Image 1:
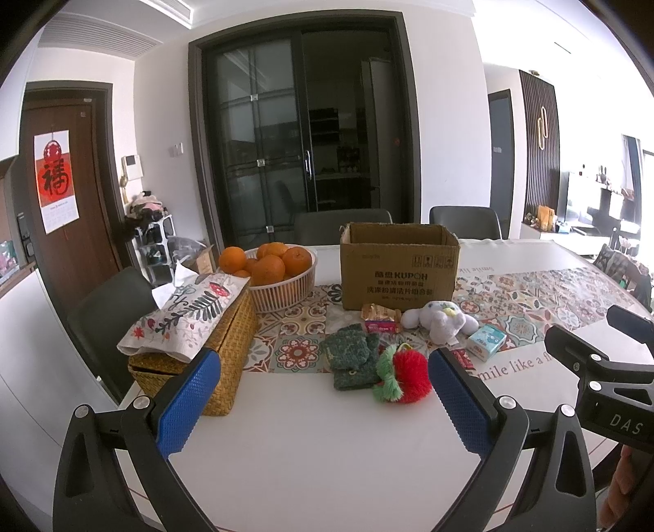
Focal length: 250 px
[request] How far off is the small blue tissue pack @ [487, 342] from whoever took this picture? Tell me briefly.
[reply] I'd say 354 mm.
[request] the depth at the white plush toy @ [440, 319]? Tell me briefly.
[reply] Estimated at 372 mm.
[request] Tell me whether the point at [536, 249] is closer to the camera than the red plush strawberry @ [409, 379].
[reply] no
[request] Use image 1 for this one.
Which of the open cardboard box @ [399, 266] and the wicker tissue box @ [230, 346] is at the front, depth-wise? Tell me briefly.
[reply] The wicker tissue box is the nearer one.
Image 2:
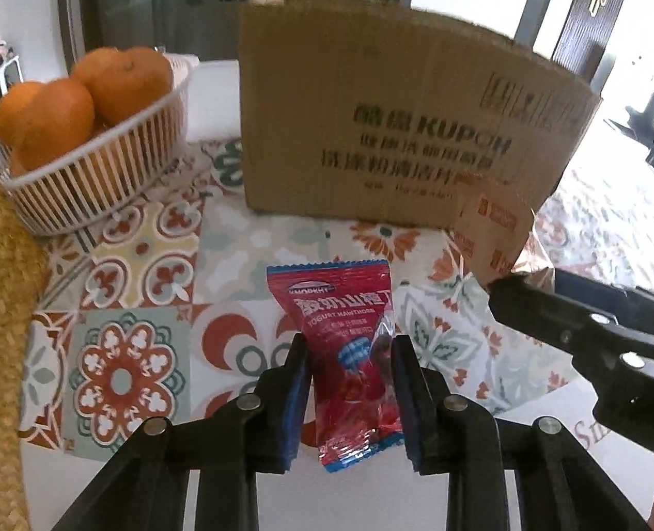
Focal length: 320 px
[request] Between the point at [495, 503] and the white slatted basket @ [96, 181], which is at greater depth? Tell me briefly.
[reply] The white slatted basket @ [96, 181] is further.
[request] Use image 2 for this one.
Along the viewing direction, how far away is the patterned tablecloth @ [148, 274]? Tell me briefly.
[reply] It's roughly 194 mm from the lens.
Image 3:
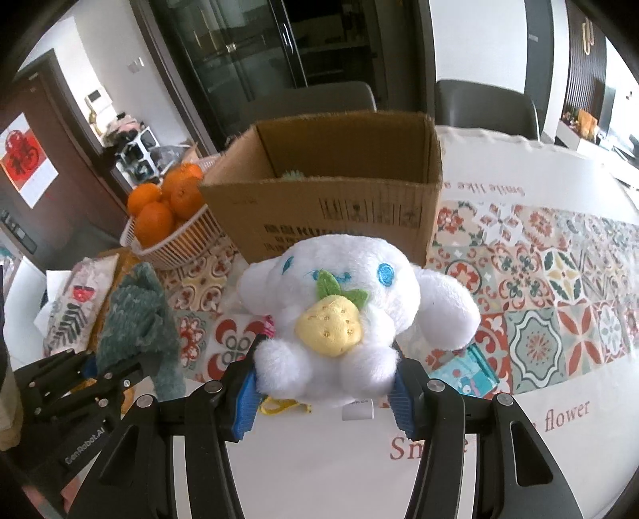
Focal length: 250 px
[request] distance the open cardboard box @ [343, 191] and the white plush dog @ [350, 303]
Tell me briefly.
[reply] Best guess: 107 mm.
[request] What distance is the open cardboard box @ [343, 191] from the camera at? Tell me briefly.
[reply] Approximately 176 mm.
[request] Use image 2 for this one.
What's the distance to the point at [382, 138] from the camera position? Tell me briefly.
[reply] It's about 175 mm away.
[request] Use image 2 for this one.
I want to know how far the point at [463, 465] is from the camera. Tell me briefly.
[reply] I'd estimate 54 mm.
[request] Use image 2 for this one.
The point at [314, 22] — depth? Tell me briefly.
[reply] 121 mm from the camera.
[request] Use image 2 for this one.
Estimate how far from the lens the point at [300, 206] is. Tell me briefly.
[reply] Estimated at 223 mm.
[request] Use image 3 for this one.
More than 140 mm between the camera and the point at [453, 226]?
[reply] yes
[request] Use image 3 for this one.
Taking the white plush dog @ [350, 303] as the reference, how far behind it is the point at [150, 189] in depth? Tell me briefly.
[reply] By about 291 mm.
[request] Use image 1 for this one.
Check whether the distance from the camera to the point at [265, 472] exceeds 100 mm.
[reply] yes
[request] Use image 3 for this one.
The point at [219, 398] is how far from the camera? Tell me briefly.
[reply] The depth is 70 mm.
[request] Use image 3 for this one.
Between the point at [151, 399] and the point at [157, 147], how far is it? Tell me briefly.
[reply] Roughly 1877 mm in a straight line.
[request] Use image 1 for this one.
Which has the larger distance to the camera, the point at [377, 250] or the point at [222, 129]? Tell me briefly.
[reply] The point at [222, 129] lies farther out.
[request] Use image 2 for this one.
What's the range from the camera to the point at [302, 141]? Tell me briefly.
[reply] The camera is 179 mm from the point at [302, 141].
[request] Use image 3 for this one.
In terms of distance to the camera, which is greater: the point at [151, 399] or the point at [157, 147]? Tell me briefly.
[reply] The point at [157, 147], I'd say.
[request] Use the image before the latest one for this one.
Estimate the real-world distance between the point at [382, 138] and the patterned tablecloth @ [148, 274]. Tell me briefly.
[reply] It comes to 176 mm.
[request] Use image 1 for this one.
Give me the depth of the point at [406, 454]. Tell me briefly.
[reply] Roughly 243 mm.
